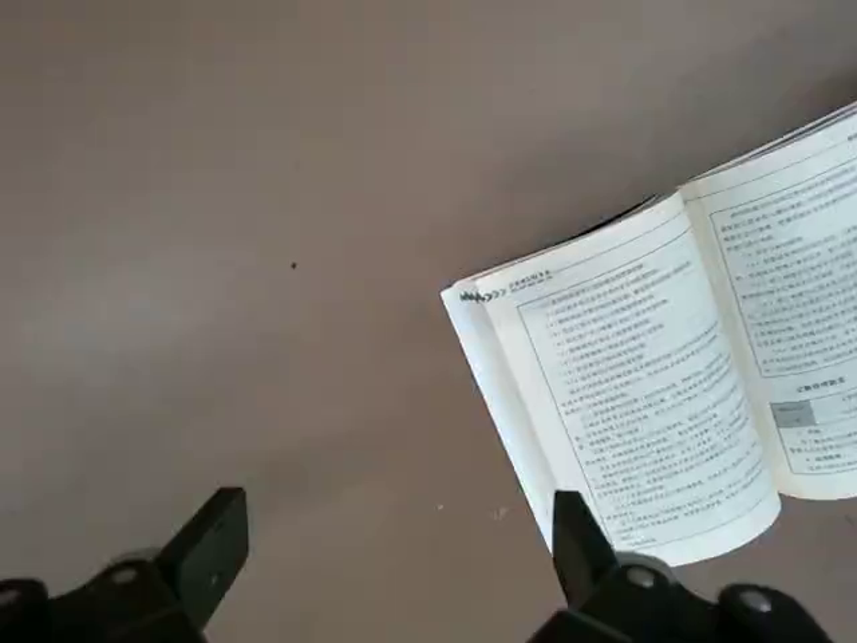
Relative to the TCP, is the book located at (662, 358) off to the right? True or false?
True
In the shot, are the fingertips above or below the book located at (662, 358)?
Below
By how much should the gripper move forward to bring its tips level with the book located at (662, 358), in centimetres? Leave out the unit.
16.5
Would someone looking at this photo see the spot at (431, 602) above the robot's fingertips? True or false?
False
